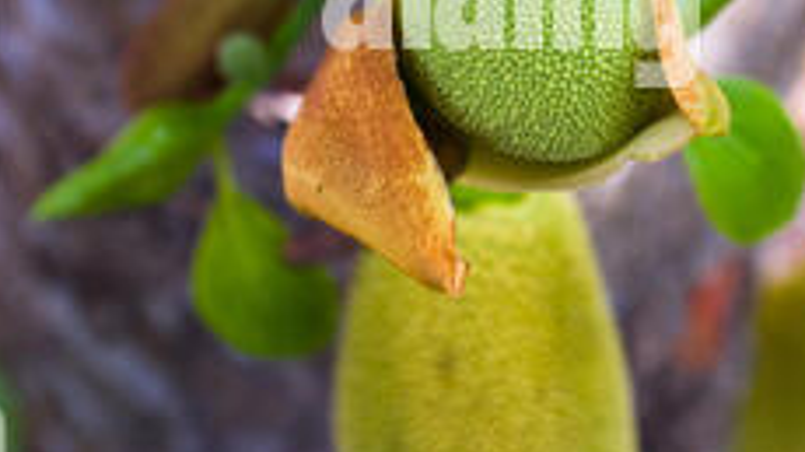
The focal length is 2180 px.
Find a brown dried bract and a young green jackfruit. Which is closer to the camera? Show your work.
Brown dried bract: pixel (372, 159), depth ≈ 37.7 cm
Young green jackfruit: pixel (495, 429), depth ≈ 46.2 cm
Comparison: 37.7 < 46.2
Answer: brown dried bract
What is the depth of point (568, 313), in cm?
46.8
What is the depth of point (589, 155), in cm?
38.9
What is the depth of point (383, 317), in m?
0.481
